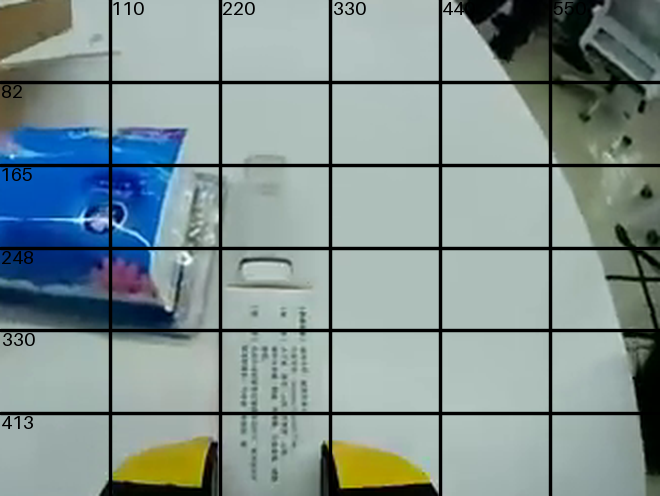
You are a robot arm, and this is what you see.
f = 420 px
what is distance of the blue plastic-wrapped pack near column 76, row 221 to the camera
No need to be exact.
7 inches
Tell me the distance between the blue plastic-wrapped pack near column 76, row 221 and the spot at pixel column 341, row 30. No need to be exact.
15 inches
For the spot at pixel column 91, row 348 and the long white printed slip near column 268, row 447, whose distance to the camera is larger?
The spot at pixel column 91, row 348
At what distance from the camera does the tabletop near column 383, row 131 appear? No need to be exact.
13 inches
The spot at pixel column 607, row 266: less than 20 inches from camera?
Nope
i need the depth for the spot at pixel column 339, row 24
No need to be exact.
18 inches
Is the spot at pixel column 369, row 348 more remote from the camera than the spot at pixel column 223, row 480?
Yep
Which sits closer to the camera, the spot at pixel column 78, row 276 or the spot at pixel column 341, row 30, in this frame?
The spot at pixel column 78, row 276
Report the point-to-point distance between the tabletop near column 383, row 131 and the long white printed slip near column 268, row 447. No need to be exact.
12 inches
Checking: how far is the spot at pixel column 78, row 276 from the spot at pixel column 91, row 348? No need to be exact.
2 inches
